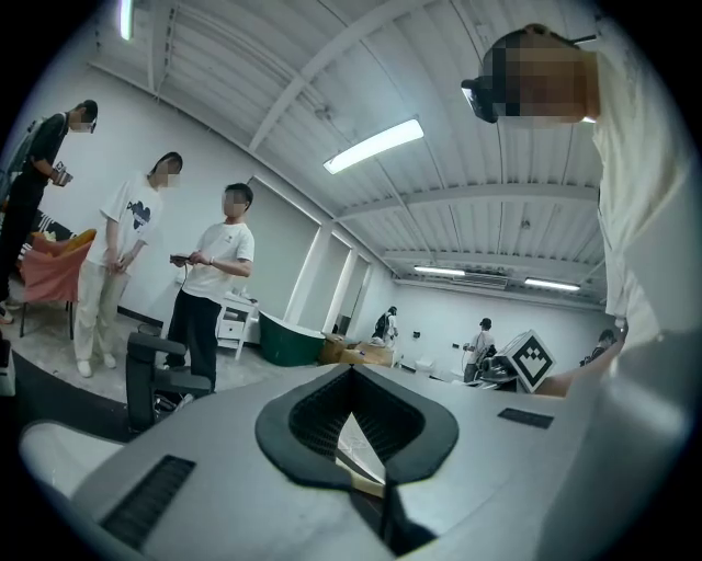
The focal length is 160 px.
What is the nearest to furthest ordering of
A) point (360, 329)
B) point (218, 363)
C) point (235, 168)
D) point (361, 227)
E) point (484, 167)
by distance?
point (484, 167), point (218, 363), point (235, 168), point (361, 227), point (360, 329)

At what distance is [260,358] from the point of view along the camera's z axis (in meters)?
2.21

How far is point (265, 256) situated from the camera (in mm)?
2683

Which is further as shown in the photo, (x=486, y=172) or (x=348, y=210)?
(x=348, y=210)

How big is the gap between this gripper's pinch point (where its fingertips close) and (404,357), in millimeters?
5463

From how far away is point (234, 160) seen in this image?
6.453 feet

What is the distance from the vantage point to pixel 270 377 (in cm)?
181.8

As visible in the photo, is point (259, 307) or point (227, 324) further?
point (259, 307)

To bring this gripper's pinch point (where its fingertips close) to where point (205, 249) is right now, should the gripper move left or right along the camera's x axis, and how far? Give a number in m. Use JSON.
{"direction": "left", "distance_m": 1.125}

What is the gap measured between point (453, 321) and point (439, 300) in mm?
760

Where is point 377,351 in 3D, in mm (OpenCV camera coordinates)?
(494, 1324, 2947)

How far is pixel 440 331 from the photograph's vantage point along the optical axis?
4.36m

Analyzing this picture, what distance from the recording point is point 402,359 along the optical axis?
4782 mm

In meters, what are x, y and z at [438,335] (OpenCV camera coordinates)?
(2.521, 1.599, 4.355)

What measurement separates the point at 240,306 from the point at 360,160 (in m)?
2.27

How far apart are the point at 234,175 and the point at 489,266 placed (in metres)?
5.41

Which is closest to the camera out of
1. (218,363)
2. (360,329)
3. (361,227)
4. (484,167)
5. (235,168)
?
(484,167)

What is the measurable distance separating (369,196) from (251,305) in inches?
99.12

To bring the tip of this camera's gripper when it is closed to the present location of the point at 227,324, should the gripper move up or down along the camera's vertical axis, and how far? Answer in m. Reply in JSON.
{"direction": "down", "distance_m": 0.497}

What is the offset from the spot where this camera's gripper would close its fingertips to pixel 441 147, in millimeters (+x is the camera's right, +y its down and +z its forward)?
(972, -1518, 1261)

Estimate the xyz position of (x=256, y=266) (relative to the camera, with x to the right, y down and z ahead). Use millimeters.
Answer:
(-1626, -246, 2575)

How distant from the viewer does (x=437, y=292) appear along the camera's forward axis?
4.79 metres

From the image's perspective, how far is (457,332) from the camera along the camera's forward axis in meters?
4.04

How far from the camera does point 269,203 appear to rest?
2.58 m

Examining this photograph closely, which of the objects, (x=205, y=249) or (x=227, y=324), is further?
(x=227, y=324)

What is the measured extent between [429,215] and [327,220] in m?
2.09

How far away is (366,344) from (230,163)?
401.7cm
